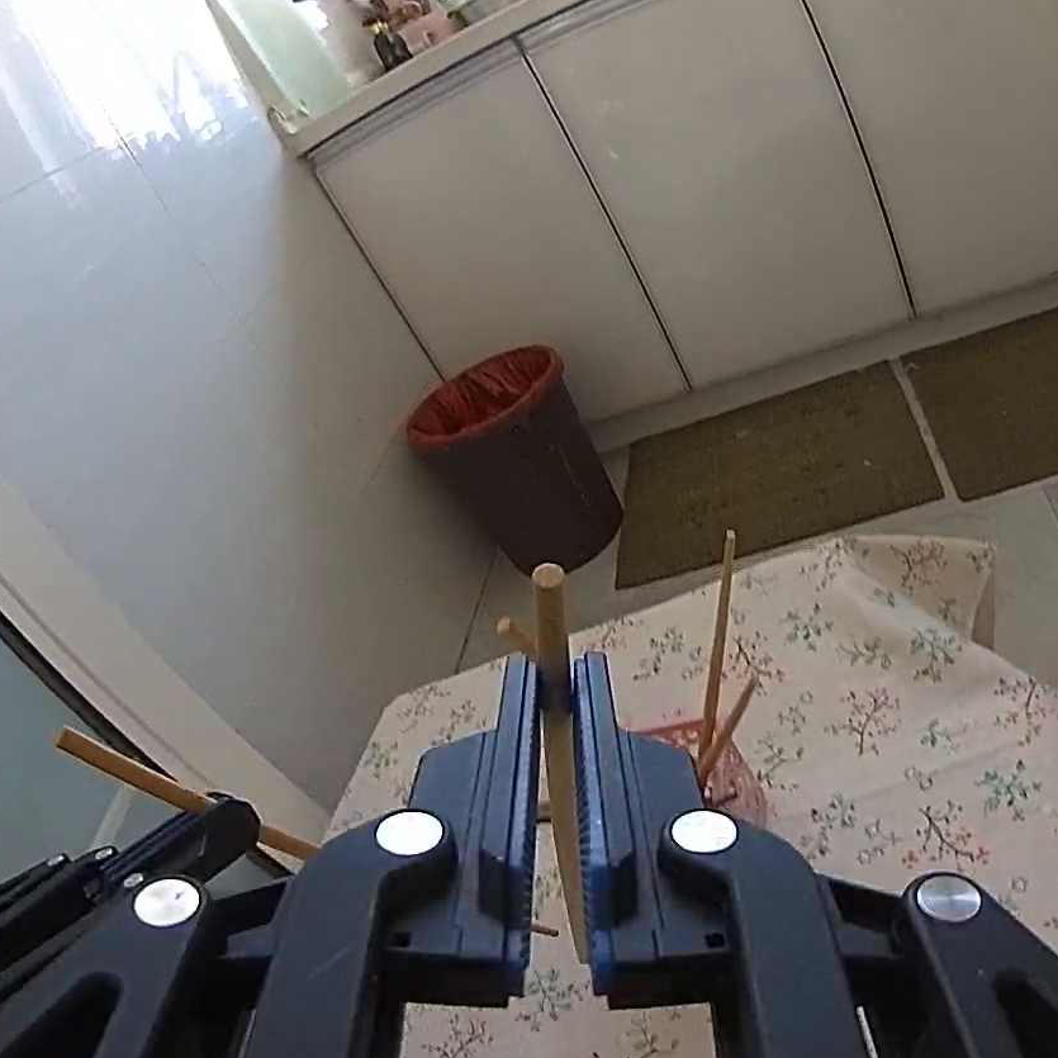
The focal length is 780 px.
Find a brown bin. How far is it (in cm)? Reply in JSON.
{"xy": [503, 433], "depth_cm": 109.1}
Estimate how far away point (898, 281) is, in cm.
114.8
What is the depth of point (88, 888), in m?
0.196
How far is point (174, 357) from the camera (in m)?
0.826
